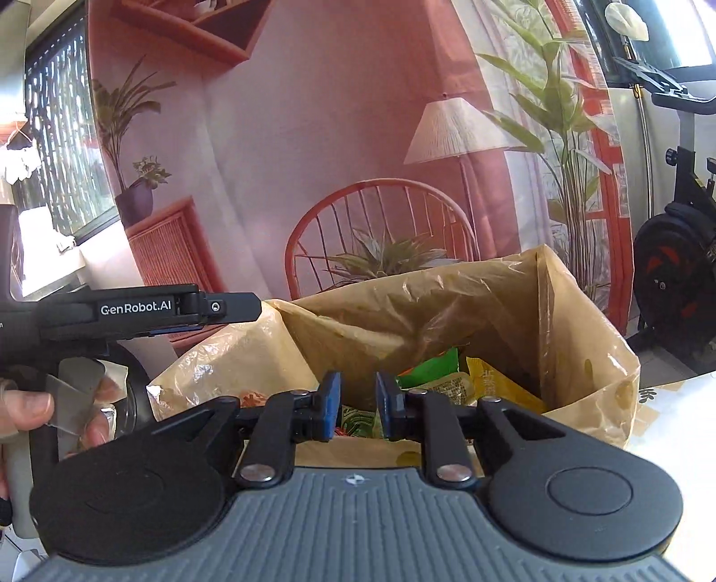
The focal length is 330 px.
Question: Looking at this photo, what's the depth of the point at 193,478? Roughly is fine.
Answer: About 2 inches

Question: The point at 631,289 or the point at 482,433, farther from camera?
Answer: The point at 631,289

Question: Okay, the point at 403,348 versus the point at 291,290: which one's closer to the camera?
Answer: The point at 403,348

Question: How far away from the viewer does the point at 101,196 sit? Roughly is fine.
Answer: About 45 inches

Question: I want to know how far the point at 312,226 is from the camera. Roughly is fine.
Answer: About 26 inches

Question: I'm wondering how far the point at 101,196 is from the point at 403,348. Roughly is fine.
Answer: About 60 inches

